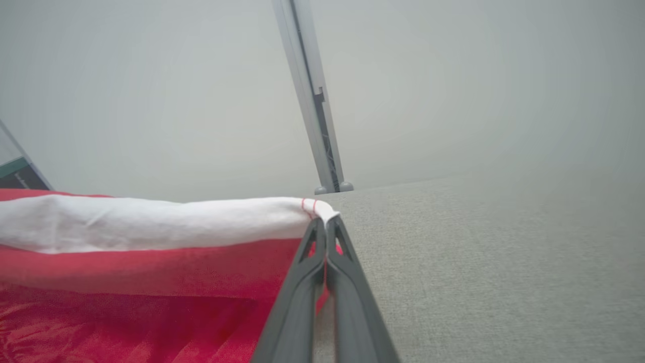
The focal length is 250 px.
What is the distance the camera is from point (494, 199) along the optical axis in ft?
0.995

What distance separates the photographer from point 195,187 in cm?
77.0

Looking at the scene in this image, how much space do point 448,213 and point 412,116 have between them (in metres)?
0.373

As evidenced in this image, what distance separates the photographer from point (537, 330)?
0.539 feet

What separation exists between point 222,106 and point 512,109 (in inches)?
27.47

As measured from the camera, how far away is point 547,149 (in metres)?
0.587

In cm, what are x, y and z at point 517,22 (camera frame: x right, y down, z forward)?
(39.1, -35.7, 47.5)

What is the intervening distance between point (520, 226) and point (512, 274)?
73mm

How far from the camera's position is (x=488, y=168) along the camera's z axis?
0.630 m

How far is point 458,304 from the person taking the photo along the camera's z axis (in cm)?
19.3

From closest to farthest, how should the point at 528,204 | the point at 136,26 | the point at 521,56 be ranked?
the point at 528,204 → the point at 521,56 → the point at 136,26

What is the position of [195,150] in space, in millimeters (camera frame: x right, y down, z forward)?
(-362, -144, 706)

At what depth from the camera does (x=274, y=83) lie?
1.945 feet

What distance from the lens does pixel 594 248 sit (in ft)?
0.688

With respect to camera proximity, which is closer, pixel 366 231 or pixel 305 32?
pixel 366 231

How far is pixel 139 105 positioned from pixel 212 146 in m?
0.215

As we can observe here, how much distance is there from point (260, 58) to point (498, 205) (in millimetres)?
560

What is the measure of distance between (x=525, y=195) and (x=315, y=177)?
0.493 metres

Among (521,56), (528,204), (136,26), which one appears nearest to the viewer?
(528,204)

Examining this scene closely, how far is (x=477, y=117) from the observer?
57.4 cm

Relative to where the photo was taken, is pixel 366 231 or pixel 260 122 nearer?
pixel 366 231

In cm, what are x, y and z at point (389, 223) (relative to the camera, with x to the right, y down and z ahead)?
(8.2, 2.8, 30.2)

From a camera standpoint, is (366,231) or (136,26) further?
(136,26)
